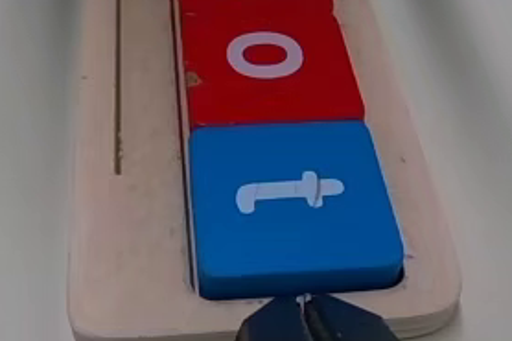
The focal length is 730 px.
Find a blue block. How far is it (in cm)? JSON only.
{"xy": [291, 211], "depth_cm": 11.9}
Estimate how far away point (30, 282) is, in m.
0.124
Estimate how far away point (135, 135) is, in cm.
13.8
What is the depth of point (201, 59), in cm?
14.2
